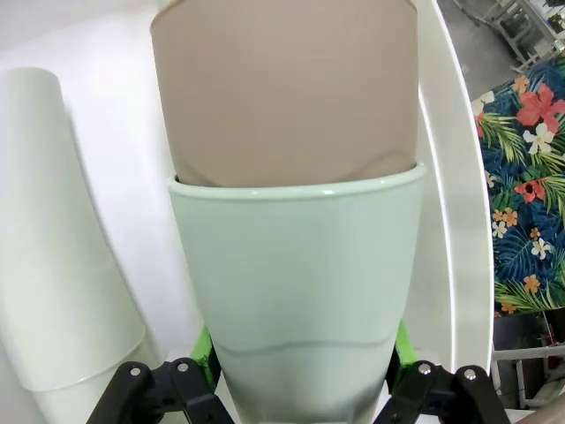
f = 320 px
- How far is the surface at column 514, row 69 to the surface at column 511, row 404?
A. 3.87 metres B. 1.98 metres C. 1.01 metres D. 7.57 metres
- A
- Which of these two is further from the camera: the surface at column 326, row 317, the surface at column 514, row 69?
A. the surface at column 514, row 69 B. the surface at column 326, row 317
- A
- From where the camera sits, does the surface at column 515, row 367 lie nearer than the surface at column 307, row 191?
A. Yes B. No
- B
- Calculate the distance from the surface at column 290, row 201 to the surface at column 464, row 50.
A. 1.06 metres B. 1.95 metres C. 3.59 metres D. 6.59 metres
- C
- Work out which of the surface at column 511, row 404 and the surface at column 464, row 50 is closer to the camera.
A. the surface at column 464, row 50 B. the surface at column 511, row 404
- B
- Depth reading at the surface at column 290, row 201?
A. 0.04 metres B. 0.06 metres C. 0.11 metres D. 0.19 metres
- B
